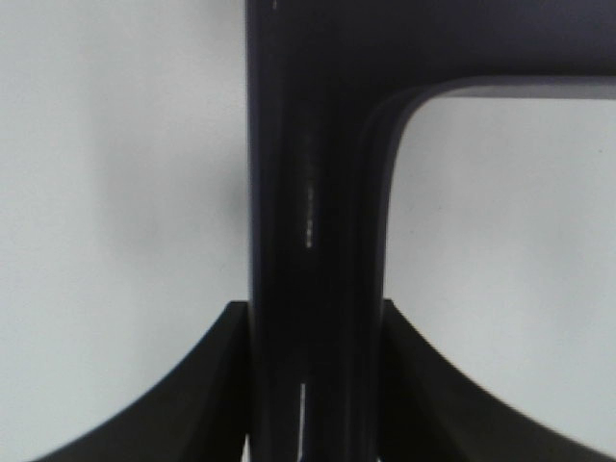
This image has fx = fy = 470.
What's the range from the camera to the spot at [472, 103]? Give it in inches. 6.5
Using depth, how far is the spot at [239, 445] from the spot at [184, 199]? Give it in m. 0.093
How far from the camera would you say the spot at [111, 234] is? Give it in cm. 17.2
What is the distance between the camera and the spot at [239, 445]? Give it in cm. 9.9
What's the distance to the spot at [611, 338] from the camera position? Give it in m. 0.199
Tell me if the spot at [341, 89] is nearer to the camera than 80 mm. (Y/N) N
